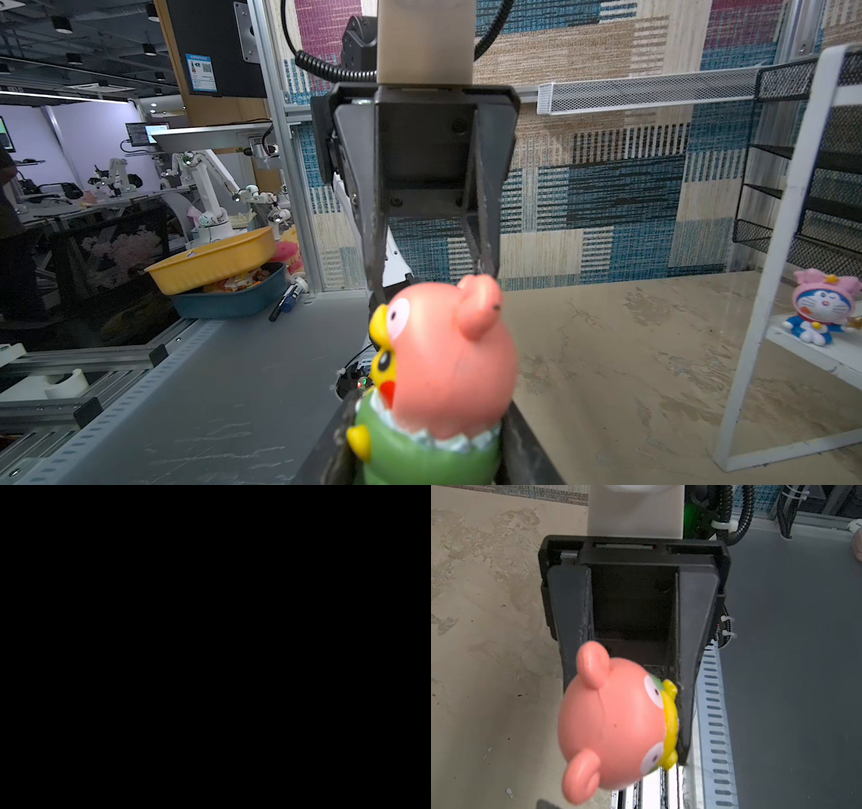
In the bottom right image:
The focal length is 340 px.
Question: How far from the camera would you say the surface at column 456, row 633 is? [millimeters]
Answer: It's roughly 454 millimeters from the lens.

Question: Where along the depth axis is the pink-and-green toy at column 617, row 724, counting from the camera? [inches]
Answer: Close to 4.1 inches.

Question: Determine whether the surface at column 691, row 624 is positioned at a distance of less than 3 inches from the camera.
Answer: no

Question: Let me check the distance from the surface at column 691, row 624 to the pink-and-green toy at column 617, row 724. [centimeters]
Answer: Somewhere around 6.4 centimeters.

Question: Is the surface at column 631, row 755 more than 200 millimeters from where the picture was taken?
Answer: no

